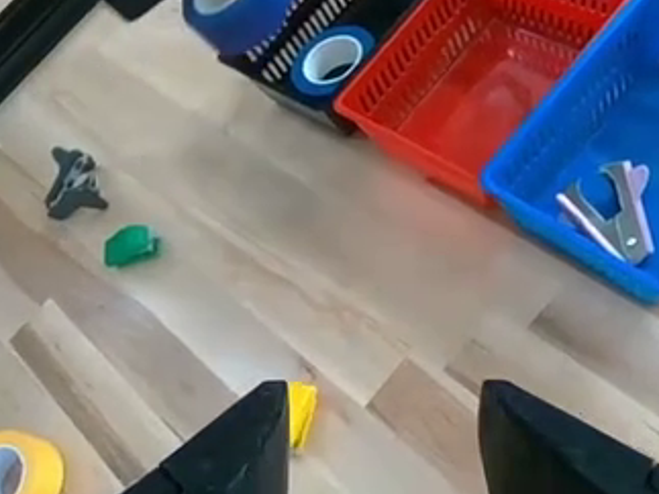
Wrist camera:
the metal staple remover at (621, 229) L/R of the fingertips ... Right
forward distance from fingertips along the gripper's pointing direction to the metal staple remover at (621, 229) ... 24.9 cm
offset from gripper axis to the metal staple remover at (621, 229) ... Right 14.5 cm; down 3.8 cm
